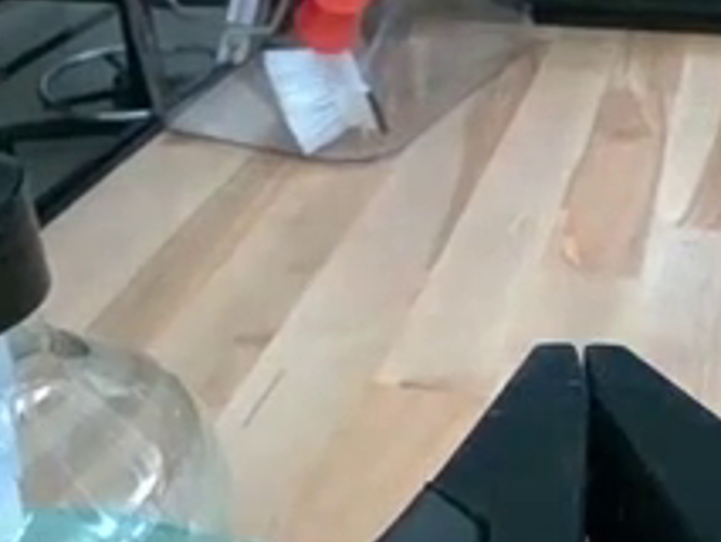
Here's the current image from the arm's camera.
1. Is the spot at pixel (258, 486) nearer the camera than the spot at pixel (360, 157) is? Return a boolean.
true
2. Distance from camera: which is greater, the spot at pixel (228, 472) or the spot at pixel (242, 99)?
The spot at pixel (242, 99) sits farther back.
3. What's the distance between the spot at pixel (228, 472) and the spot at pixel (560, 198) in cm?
Approximately 23.1 centimetres.
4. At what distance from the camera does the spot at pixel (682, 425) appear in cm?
8.4 centimetres or so.
